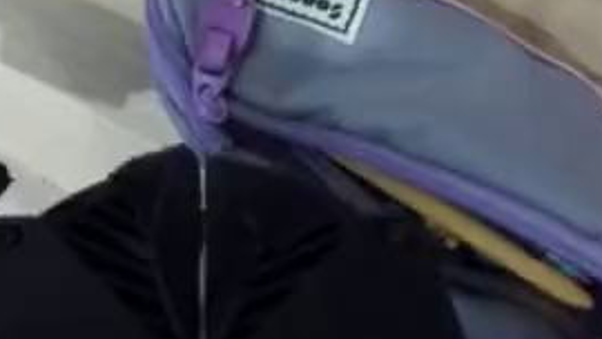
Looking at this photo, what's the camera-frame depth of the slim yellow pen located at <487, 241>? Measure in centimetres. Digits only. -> 28.9
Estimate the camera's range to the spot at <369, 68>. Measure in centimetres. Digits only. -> 27.4
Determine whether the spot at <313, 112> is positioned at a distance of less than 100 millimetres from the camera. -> nope
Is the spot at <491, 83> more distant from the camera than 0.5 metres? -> nope
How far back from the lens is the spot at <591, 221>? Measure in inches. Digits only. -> 9.7
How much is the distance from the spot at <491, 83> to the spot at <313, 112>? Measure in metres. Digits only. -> 0.059
